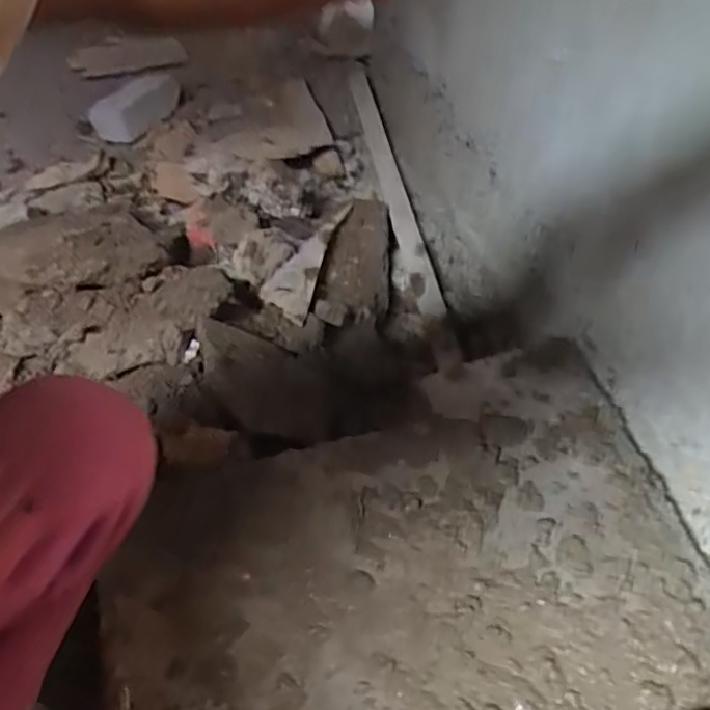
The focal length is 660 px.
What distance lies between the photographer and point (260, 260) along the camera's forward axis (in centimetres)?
113.1

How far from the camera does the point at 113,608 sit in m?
0.655

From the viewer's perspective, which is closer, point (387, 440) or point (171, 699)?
point (171, 699)

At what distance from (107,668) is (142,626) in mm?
47

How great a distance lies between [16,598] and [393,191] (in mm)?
1136

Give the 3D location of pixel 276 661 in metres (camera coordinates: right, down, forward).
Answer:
(-0.074, 0.289, 0.617)

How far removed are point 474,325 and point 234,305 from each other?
41.3cm

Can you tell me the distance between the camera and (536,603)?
63.9 centimetres

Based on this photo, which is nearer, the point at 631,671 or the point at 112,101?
the point at 631,671

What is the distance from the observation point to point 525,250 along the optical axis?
967mm

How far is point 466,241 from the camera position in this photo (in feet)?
3.900

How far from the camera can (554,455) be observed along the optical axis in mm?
738

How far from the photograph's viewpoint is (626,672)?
23.58 inches

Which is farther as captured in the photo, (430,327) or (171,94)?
(171,94)

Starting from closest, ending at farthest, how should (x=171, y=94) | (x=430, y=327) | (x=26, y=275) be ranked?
(x=26, y=275) < (x=430, y=327) < (x=171, y=94)

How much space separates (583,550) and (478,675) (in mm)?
168

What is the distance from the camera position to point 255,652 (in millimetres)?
625

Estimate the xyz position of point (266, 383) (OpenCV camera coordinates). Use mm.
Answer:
(-126, 41, 932)

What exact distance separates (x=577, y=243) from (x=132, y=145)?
1180 millimetres

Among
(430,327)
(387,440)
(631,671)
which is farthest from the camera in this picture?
(430,327)

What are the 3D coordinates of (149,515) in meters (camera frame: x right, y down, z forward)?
(-0.219, 0.171, 0.699)

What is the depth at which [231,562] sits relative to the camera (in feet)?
2.221

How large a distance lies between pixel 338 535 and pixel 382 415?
24.6 cm
